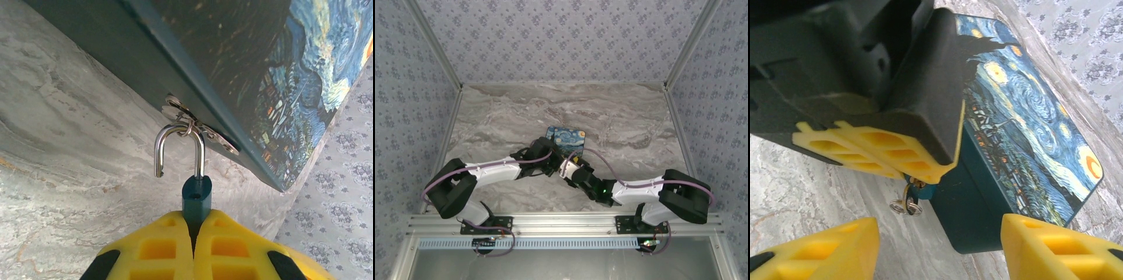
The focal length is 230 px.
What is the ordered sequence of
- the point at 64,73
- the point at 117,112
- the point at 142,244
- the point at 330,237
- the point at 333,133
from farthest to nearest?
the point at 333,133 → the point at 330,237 → the point at 117,112 → the point at 64,73 → the point at 142,244

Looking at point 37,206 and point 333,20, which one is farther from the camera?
point 37,206

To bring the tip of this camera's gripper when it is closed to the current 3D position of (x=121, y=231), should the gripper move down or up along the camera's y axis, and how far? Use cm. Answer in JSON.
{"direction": "down", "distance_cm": 2.9}

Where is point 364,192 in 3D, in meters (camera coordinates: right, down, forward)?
(0.423, 0.126, 0.548)

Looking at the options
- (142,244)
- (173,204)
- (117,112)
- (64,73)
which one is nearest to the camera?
(142,244)

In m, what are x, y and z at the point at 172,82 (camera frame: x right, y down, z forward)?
(-0.004, -0.015, 0.061)

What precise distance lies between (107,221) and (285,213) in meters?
0.512

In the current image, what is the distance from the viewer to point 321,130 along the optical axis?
13.1 centimetres

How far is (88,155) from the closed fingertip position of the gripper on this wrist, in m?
0.066

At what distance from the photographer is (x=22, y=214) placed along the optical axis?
0.350ft

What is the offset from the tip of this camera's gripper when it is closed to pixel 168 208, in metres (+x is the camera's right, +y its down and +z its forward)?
(-0.018, 0.021, 0.097)

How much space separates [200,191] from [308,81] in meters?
0.063

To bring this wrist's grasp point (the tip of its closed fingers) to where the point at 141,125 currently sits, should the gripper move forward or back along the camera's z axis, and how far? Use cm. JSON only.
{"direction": "forward", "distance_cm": 4.3}

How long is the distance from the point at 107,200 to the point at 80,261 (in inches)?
1.78

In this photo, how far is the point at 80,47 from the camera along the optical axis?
0.095 metres

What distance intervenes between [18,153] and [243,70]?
96 millimetres

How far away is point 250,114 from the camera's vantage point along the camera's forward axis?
0.072 metres

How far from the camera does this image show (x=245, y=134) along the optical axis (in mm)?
76

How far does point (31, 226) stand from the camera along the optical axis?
112mm

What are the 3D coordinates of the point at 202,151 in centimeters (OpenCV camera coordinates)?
(0.5, 0.4, 8.7)

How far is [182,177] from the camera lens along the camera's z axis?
0.187 metres

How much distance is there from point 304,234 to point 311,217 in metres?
0.049

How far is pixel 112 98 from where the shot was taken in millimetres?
116

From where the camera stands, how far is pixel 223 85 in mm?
60

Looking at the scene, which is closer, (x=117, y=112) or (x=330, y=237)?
(x=117, y=112)

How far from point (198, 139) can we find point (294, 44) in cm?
4.5
